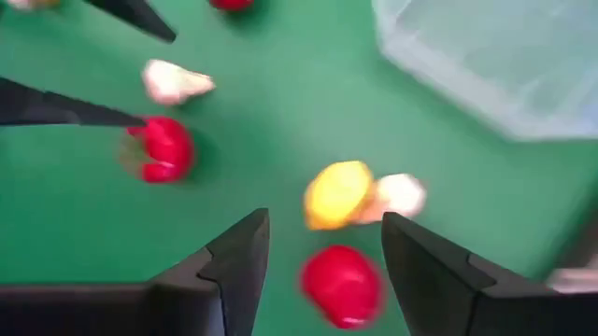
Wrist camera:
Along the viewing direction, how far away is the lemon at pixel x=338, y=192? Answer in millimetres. 249 millimetres
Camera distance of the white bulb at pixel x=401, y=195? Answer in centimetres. 25.1 centimetres
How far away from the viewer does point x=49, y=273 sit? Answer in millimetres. 360 millimetres
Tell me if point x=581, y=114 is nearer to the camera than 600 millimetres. Yep
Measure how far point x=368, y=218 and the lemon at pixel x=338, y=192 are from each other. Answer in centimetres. 5.2 centimetres
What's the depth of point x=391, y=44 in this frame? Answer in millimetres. 290 millimetres
